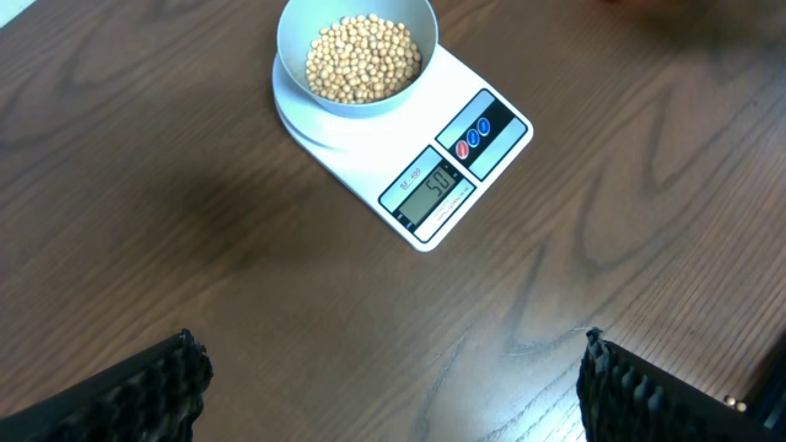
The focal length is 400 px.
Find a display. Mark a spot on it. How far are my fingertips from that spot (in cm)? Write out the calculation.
Where the fingertips would meet: pixel (392, 362), depth ≈ 9.5 cm
Display: pixel (437, 184), depth ≈ 34.0 cm
Forward = object depth - fingertip depth = 34.0 - 9.5 = 24.5 cm
Right of the fingertips ≈ 3.6 cm
Down from the fingertips ≈ -6.5 cm
Straight-line distance = √(forward² + right² + down²) = √(24.5² + 3.6² + (-6.5)²) = 25.6 cm
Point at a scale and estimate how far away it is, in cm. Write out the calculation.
Location: (419, 158)
Edges: (335, 175), (446, 50)
Apparent size = √((446 - 335)² + (175 - 50)²) = 167 px
Actual size ≈ 15.4 cm
Depth = focal length · actual size / apparent size = 400 · 15.4 / 167 = 36.9 cm
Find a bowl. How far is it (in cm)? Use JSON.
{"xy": [303, 25], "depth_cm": 32.1}
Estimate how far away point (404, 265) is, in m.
0.343
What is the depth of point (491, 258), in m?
0.345
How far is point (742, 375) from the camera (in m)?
0.326
